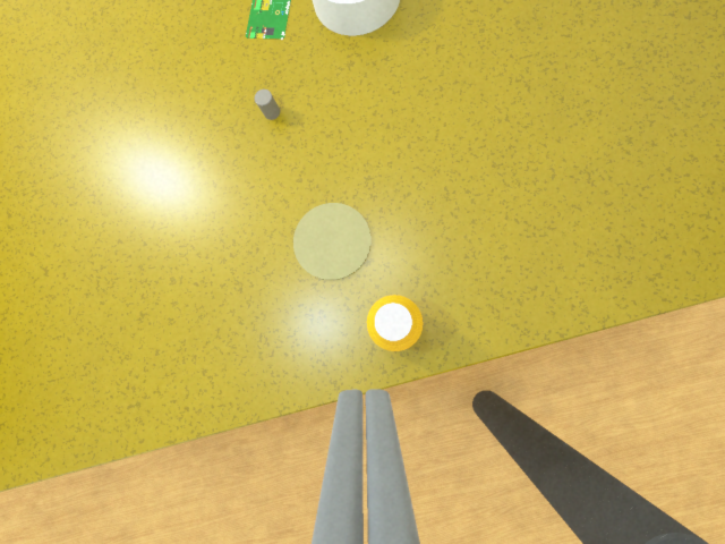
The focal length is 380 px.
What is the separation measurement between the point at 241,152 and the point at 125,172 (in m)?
0.16

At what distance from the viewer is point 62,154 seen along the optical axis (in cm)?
50.6

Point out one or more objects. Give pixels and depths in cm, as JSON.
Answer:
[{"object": "bottle", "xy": [394, 323], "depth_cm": 30.6}, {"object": "coaster", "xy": [332, 241], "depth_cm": 43.9}, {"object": "cylinder", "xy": [267, 104], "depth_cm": 44.8}, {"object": "card", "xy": [267, 19], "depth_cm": 50.0}]

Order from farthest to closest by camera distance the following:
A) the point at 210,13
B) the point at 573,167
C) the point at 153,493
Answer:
the point at 153,493 → the point at 210,13 → the point at 573,167

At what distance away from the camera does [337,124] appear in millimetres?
466

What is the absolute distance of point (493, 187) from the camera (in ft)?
1.41

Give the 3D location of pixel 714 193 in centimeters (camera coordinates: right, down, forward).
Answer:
(37.5, -8.4, 40.2)

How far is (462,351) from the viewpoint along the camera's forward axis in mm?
407

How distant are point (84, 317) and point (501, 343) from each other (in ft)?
1.63

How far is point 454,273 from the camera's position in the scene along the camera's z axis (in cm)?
42.1

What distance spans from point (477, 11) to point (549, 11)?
0.09 metres

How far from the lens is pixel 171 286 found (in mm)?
459

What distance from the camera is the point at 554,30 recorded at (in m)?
0.45

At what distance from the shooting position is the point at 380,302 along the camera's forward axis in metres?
0.34

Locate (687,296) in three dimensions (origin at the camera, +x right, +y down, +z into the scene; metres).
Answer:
(0.335, 0.025, 0.390)

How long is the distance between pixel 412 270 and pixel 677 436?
3.924 ft

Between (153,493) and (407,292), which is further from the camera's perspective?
(153,493)

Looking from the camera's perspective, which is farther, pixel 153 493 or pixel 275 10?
pixel 153 493
